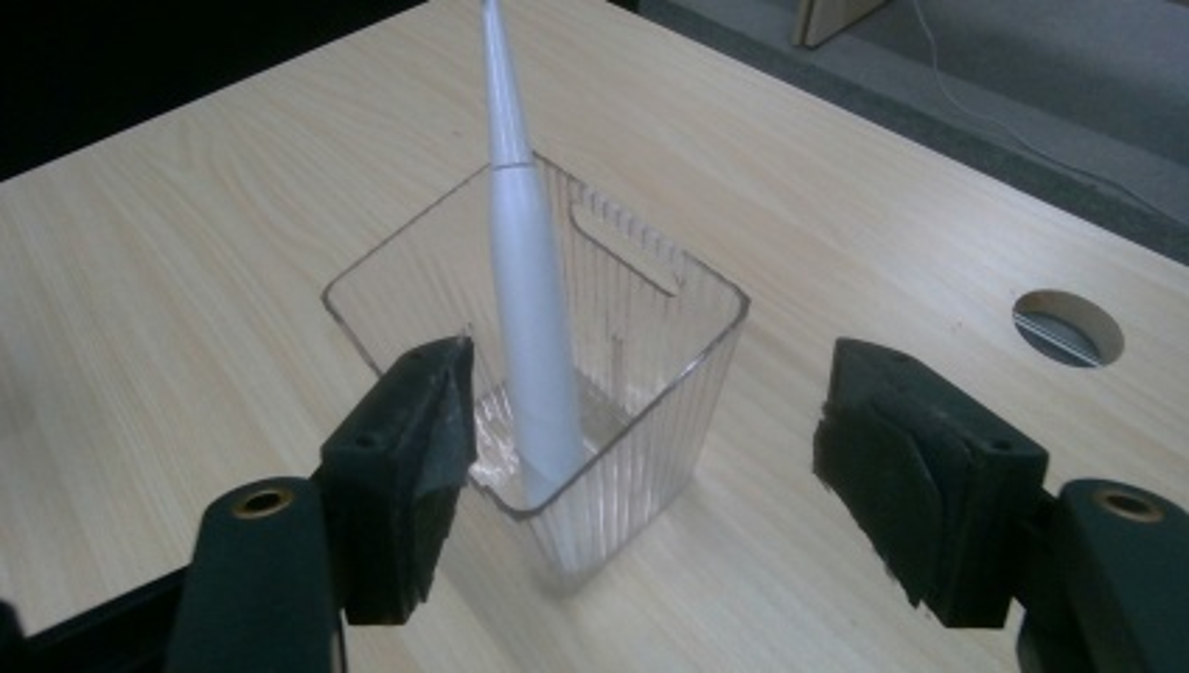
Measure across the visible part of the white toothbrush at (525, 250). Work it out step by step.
Physical span ≈ 2.4 cm
Opposite edges: (493, 255), (560, 246)
Apparent span = √((560 - 493)² + (255 - 246)²) = 68 px
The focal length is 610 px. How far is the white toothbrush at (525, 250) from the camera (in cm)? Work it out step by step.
Distance from the camera = focal length × physical span / apparent span = 610 × 2.4 / 68 = 21.5 cm
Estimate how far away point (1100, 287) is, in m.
0.317
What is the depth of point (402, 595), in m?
0.070
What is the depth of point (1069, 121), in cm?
136.2
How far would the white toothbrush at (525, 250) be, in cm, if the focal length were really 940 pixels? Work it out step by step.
Distance from the camera = focal length × physical span / apparent span = 940 × 2.4 / 68 = 33.2 cm
